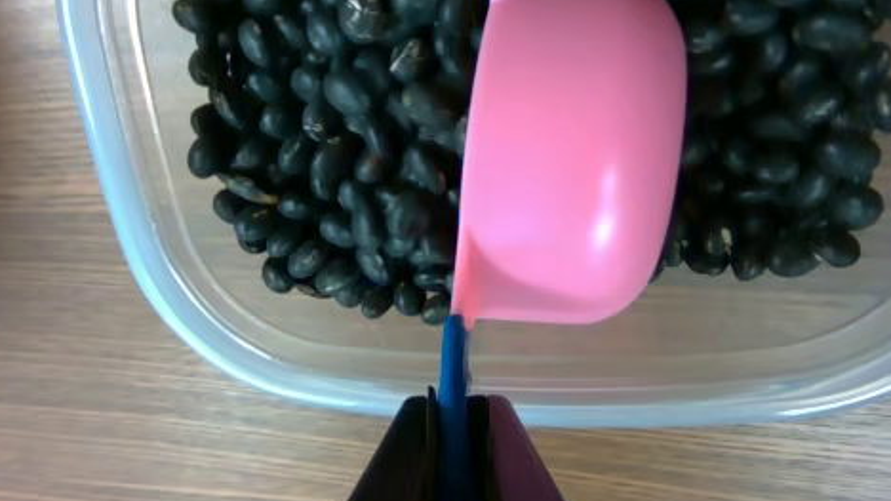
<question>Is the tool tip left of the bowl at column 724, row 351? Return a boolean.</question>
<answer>True</answer>
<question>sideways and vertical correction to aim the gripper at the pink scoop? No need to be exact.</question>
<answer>2cm right; 4cm up</answer>
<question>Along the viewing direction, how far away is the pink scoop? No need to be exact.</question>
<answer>10cm</answer>
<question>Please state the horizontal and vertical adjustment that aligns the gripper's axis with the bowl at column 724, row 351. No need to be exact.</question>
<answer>8cm right; 5cm down</answer>
